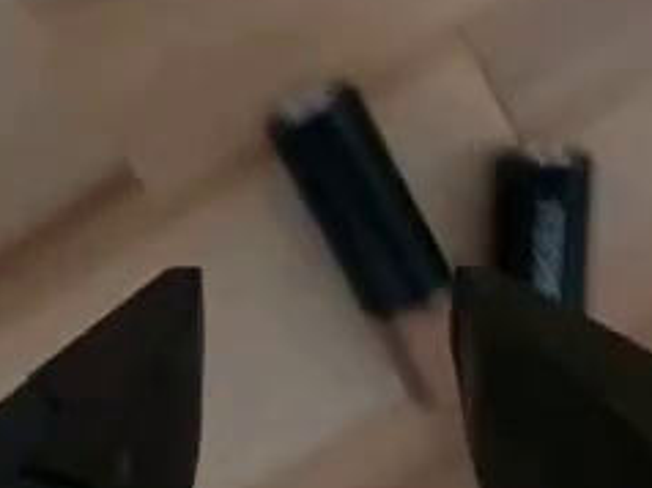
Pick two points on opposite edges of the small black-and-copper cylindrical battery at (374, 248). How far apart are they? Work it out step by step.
Actual size ≈ 1.4 cm
Edge pixels: (340, 266), (425, 222)
Apparent size = √((425 - 340)² + (266 - 222)²) = 96 px
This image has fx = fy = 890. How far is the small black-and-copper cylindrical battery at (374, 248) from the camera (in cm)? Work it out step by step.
Distance from the camera = focal length × actual size / apparent size = 890 × 1.4 / 96 = 13.0 cm
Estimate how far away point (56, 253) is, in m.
0.126
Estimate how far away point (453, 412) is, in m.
0.140
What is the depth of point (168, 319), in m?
0.087
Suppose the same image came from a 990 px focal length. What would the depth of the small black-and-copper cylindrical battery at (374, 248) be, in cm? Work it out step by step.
Distance from the camera = focal length × actual size / apparent size = 990 × 1.4 / 96 = 14.4 cm
